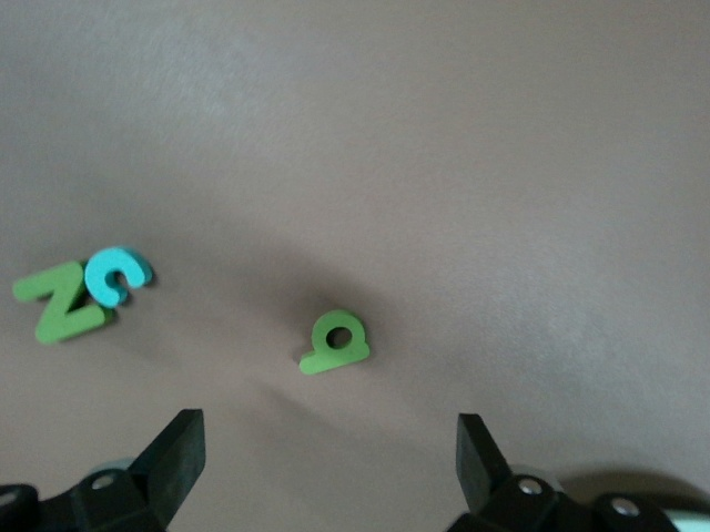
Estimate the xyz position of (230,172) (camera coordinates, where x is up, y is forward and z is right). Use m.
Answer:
(0.043, 0.186, -0.056)

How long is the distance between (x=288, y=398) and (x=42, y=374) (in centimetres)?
11.3

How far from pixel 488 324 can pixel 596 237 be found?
6.4 cm

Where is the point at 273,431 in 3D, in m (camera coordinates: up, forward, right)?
(-0.077, 0.206, -0.041)

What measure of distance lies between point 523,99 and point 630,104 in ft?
0.162

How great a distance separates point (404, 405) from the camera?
0.207 metres

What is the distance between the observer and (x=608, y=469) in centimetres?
21.8

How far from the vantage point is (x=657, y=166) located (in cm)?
19.5

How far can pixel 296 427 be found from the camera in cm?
20.6

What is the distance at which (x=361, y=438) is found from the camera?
209 mm

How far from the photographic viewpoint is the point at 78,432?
0.659 feet

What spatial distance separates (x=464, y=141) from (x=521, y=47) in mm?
46

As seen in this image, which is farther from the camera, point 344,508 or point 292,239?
point 344,508

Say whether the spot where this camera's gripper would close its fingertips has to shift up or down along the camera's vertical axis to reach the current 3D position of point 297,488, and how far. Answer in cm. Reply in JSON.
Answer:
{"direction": "down", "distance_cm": 4.5}

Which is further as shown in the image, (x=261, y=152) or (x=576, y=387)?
(x=576, y=387)

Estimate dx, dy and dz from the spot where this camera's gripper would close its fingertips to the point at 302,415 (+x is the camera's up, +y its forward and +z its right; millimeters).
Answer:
(-7, 41, -17)

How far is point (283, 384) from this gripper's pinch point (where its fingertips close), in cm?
4.6

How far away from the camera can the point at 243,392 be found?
0.662 feet

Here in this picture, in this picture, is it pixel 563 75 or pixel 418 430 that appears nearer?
pixel 563 75

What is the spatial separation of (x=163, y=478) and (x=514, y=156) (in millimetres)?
180

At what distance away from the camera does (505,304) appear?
0.661ft

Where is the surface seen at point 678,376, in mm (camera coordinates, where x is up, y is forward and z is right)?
(-53, 212, 159)

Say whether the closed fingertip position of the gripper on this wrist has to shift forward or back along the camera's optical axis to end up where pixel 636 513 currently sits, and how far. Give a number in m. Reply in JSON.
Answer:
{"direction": "back", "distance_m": 0.072}

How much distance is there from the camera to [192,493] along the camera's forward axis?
209 millimetres

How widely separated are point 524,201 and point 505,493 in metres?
0.131
